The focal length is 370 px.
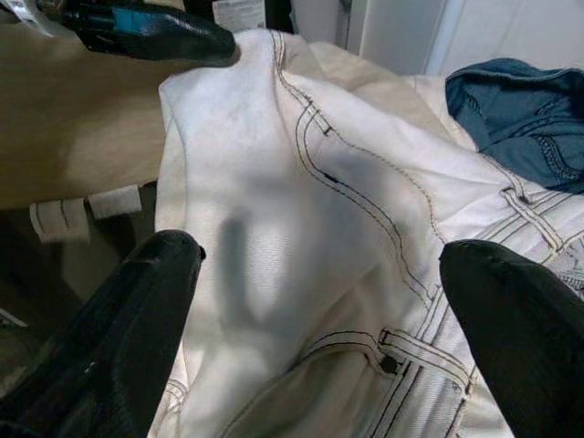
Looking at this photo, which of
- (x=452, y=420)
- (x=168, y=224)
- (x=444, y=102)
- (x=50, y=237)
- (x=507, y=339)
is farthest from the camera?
(x=50, y=237)

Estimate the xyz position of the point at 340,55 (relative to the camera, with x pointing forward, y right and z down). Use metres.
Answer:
(0.308, 0.040, -0.133)

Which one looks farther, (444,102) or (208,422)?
(444,102)

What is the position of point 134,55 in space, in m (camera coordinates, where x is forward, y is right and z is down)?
(0.186, -0.080, -0.081)

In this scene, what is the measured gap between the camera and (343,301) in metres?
0.178

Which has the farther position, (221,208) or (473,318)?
(221,208)

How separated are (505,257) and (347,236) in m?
0.109

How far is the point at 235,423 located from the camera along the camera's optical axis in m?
0.160

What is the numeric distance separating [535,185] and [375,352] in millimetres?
167

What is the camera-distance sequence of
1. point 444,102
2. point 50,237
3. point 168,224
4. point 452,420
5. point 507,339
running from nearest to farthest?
1. point 507,339
2. point 452,420
3. point 168,224
4. point 444,102
5. point 50,237

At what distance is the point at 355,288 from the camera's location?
0.181 m

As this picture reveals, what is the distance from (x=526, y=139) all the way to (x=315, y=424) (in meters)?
0.298

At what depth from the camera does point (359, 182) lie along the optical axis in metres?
0.205

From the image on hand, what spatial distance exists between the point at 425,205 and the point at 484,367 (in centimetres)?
14.6

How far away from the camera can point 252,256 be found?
184mm

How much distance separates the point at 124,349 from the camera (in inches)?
2.44

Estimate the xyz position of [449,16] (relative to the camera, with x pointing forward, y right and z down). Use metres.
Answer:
(0.303, 0.129, -0.163)

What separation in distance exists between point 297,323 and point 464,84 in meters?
0.264

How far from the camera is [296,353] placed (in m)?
0.173

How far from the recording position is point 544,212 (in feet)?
0.769

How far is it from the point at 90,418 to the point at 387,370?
6.00 inches

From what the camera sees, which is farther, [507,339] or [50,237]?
[50,237]

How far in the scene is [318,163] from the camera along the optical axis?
0.209 metres
